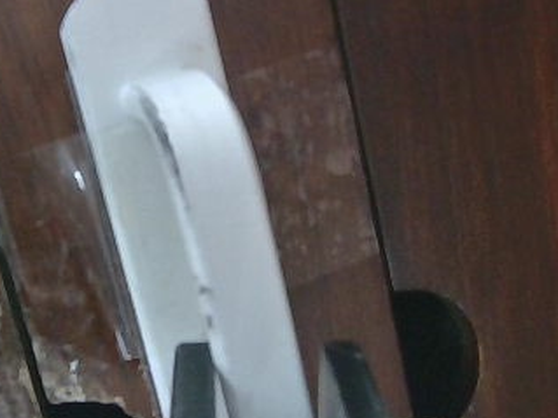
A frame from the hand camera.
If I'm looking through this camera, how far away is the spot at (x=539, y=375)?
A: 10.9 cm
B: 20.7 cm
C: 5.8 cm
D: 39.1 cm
B
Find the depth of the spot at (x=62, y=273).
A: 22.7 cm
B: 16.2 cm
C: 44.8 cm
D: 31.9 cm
B
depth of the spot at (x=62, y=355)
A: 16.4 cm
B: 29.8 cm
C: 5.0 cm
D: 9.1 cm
A
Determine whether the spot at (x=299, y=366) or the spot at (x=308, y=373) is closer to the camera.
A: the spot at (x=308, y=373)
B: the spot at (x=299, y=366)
B
